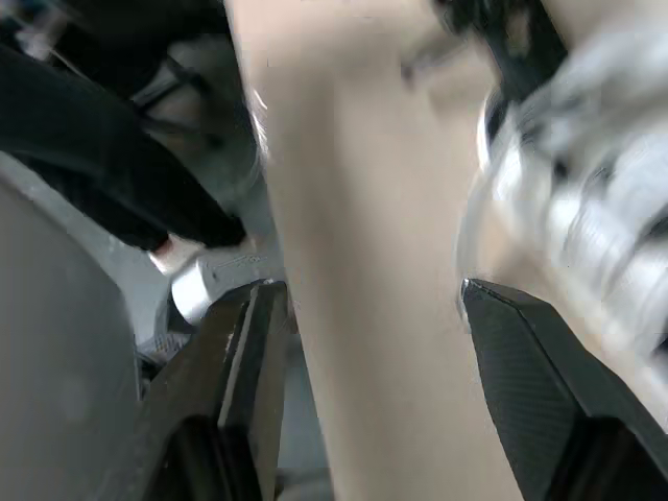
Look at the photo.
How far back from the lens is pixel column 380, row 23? I'd say 26.9 centimetres.
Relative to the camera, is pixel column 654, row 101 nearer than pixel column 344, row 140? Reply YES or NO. YES.
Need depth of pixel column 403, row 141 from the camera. About 22.1 centimetres.
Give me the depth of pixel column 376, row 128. 23.2 centimetres or so.
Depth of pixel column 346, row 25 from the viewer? Pixel column 346, row 25 sits about 28.0 centimetres away.
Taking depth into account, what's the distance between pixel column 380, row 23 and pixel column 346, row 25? Close to 2.6 centimetres.
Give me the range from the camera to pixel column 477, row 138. 20.2 centimetres or so.
